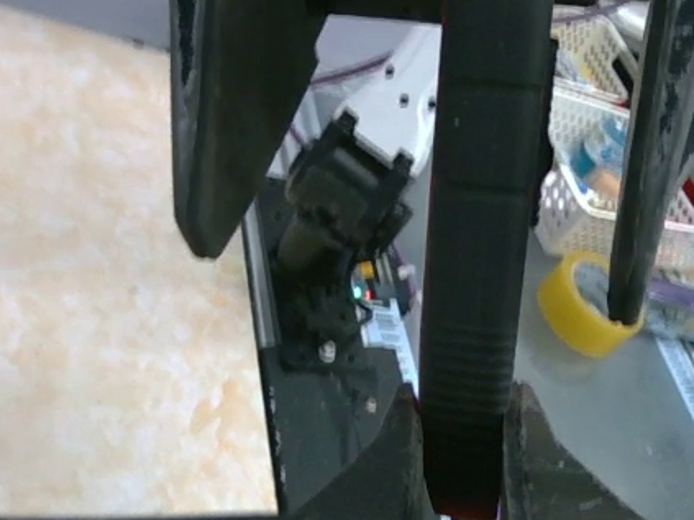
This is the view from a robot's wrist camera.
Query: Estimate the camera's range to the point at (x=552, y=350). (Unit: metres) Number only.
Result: 0.677
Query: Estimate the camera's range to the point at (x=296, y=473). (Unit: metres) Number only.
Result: 0.487
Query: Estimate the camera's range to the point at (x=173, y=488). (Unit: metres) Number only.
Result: 0.451
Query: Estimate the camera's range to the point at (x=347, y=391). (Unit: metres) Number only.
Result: 0.543
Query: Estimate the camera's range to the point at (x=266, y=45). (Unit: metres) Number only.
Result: 0.140
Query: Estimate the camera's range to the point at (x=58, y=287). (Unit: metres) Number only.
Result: 0.511
